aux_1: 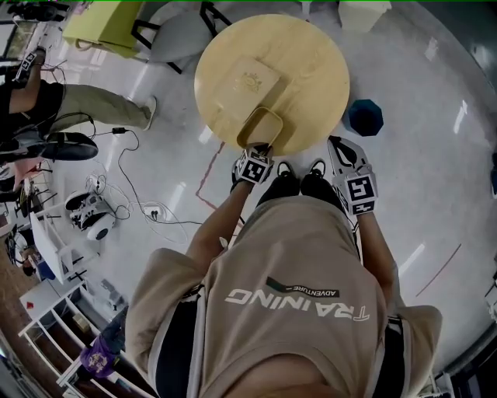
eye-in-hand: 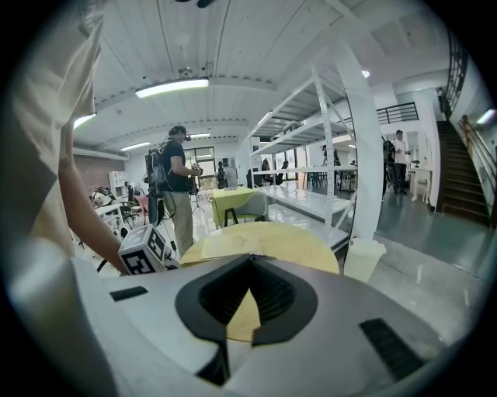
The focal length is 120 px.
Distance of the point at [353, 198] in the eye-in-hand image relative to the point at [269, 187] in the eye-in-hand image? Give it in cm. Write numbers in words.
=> One hundred seventy-two centimetres.
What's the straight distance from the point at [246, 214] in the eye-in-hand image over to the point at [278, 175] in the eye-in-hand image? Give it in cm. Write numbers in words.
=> Two hundred sixty-five centimetres.
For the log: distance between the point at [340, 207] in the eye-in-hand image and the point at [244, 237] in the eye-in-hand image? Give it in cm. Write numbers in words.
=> One hundred thirteen centimetres.
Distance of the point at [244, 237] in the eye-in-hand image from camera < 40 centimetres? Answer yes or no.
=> No.
